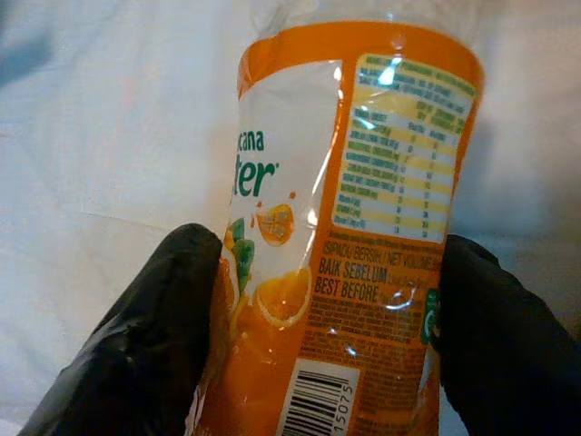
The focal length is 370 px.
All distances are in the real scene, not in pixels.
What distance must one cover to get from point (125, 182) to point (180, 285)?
85mm

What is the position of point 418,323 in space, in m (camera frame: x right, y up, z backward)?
(0.023, -0.020, -0.069)

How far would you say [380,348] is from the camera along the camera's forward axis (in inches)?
2.59

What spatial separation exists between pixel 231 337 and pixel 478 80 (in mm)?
70

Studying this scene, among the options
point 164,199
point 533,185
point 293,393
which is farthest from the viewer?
point 164,199

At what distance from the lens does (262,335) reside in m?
0.067

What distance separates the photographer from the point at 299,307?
6.5cm

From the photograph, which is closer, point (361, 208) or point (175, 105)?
point (361, 208)

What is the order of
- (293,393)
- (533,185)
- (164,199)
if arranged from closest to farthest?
(293,393), (533,185), (164,199)

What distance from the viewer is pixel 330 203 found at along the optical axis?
2.60 inches

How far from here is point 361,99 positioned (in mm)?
65

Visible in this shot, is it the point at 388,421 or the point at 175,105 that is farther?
the point at 175,105

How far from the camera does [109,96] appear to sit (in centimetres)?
14.3

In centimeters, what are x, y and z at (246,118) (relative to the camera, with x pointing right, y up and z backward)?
(-1.0, 2.0, -7.8)

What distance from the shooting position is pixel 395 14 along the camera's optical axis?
2.59 inches

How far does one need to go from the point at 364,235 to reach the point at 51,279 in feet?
0.449

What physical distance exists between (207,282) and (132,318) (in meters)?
0.017

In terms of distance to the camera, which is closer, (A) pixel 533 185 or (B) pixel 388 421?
(B) pixel 388 421

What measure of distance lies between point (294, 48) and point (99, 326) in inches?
2.38

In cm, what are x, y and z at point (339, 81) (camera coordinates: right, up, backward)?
(0.8, 2.4, -6.6)

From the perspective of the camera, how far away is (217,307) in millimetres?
74

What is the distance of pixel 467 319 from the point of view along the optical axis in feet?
0.241

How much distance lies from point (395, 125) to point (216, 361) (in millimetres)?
55
